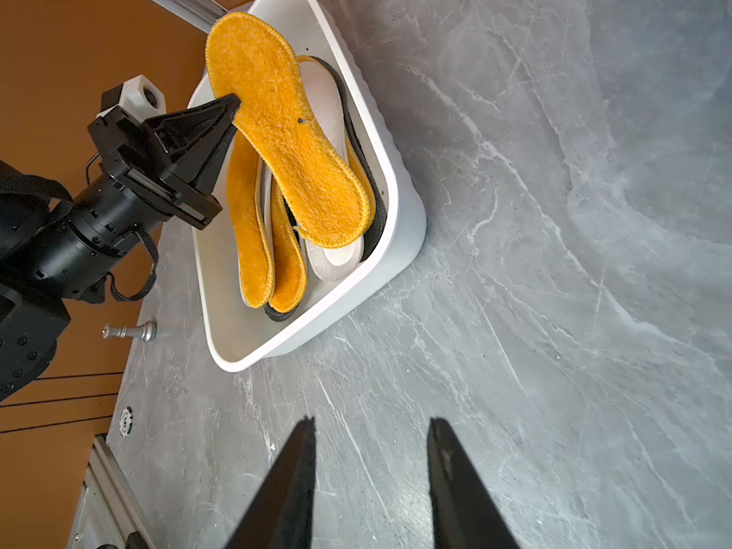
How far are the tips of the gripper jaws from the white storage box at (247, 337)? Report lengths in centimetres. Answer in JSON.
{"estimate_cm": 32.1}

